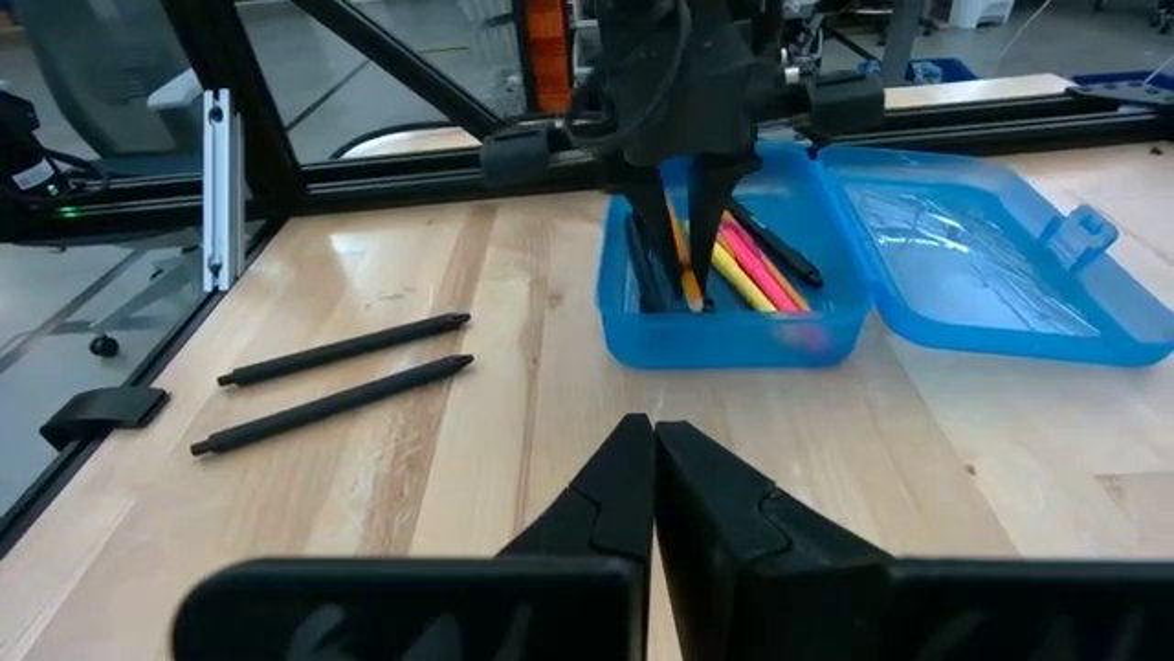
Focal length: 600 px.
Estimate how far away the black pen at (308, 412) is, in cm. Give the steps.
True size ≈ 14.4 cm
Opposite edges: (191, 452), (471, 358)
Size in pixels = √((471 − 191)² + (452 − 358)²) = 295 px
Depth = focal length × true size / size in pixels = 600 × 14.4 / 295 = 29.3 cm
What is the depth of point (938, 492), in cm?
24.1
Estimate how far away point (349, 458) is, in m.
0.286
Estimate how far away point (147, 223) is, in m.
0.509
